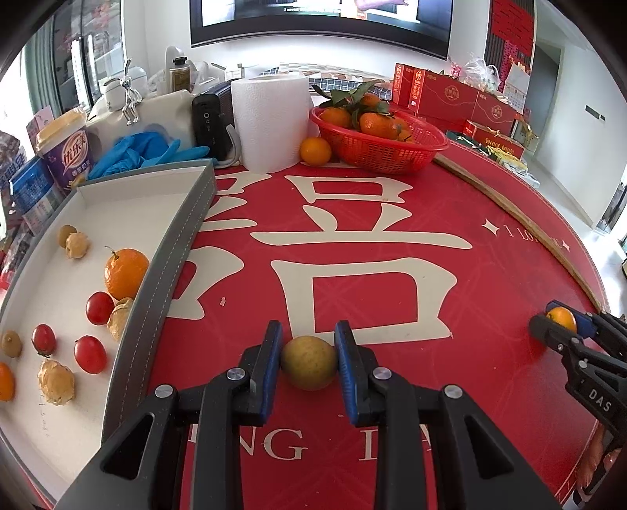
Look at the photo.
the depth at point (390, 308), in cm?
13.9 cm
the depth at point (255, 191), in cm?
21.2 cm
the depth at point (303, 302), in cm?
14.1 cm
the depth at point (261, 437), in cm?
9.3 cm
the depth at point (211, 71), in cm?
117.3 cm
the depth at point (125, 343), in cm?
8.5 cm
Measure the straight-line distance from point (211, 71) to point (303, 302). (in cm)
186.3 cm
